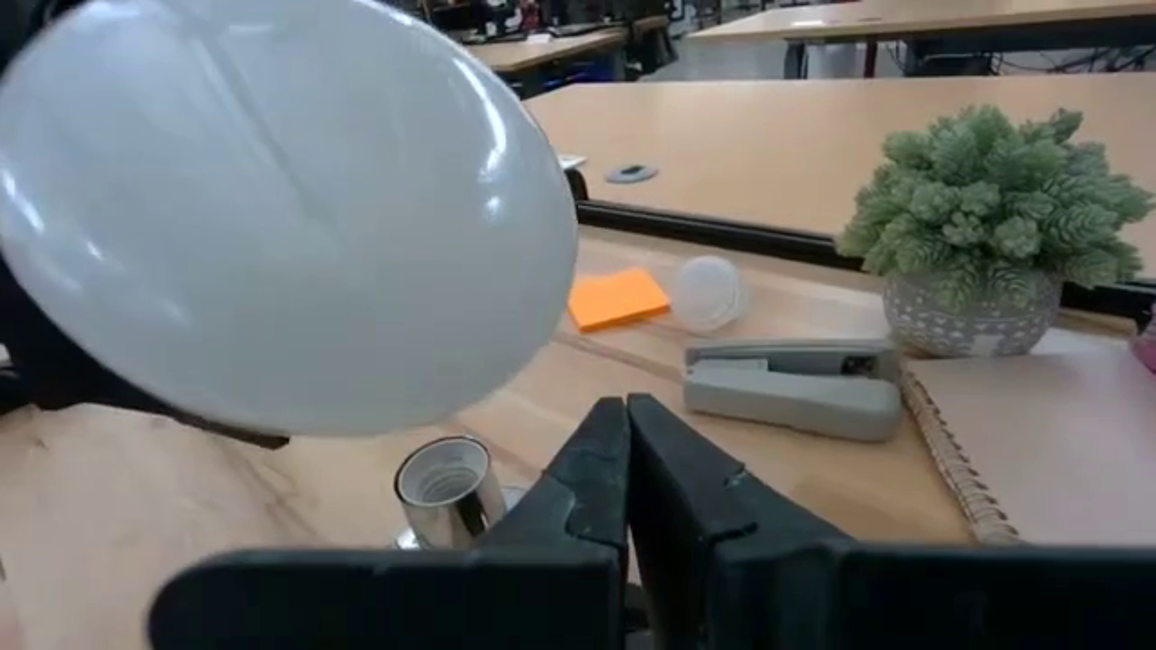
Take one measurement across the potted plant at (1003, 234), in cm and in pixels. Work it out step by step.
Real span ~ 12.9 cm
Edges: (929, 125), (1056, 312)
Span in the image = sqrt((1056 - 929)**2 + (312 - 125)**2) = 226 px
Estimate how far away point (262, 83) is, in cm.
10.7
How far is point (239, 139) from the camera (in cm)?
10.3
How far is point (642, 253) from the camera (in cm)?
57.8
